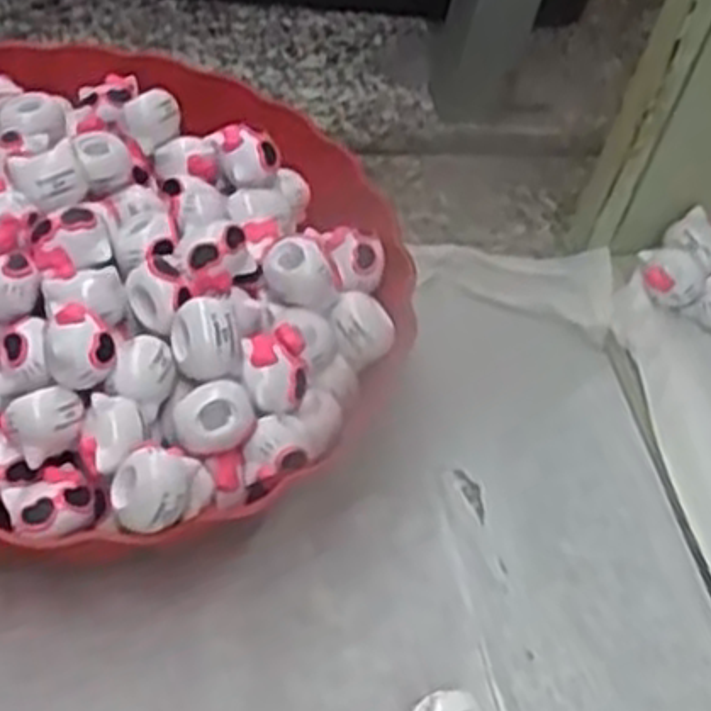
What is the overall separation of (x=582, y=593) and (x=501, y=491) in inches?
1.83

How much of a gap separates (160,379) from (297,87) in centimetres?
25.5

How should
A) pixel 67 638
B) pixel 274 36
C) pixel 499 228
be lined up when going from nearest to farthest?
pixel 67 638 < pixel 499 228 < pixel 274 36

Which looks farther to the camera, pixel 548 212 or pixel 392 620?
pixel 548 212

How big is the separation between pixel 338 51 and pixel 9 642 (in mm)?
359

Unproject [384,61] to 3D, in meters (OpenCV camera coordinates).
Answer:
(0.014, -0.148, 0.599)

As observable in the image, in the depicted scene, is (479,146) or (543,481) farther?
(479,146)

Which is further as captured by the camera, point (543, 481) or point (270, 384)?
point (543, 481)

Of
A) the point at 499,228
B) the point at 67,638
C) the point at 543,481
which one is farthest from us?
the point at 499,228

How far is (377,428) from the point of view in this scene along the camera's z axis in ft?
1.408

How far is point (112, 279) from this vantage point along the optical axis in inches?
14.76

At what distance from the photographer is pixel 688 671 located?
0.392 metres

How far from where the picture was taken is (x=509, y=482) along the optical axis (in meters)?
0.430

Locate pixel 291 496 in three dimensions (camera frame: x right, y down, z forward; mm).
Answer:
(-23, 49, 404)

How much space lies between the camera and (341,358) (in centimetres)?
40.7

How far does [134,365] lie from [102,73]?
7.17 inches

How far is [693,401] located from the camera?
0.455 meters

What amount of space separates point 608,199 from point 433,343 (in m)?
0.094

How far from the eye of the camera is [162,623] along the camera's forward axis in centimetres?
35.8

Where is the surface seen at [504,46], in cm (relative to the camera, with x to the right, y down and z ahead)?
(6.8, -14.2, 55.2)

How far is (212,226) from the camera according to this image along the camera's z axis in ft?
1.288

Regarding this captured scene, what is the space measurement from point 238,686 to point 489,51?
1.088 ft

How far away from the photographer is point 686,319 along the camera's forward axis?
474mm
